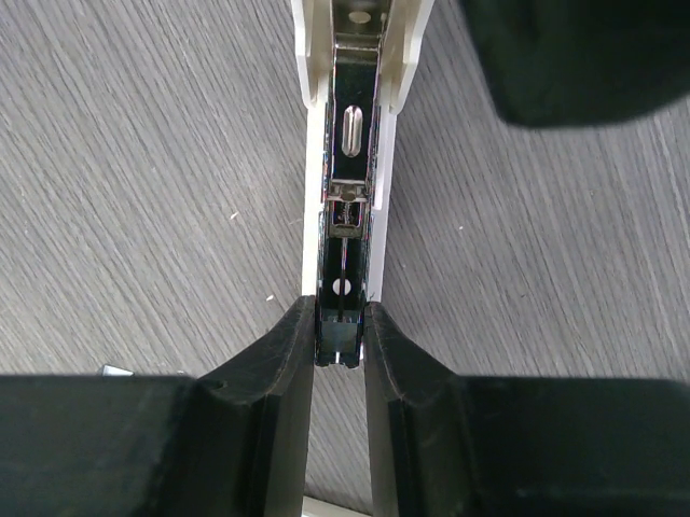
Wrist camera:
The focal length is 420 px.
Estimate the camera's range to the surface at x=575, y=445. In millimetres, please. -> 31 millimetres
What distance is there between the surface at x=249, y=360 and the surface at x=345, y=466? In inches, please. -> 4.7 inches
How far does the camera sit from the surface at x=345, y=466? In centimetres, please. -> 18.5 centimetres
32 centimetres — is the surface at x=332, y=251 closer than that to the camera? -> yep
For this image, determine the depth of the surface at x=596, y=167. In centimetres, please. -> 15.5 centimetres
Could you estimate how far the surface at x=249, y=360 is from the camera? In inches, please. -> 3.5 inches
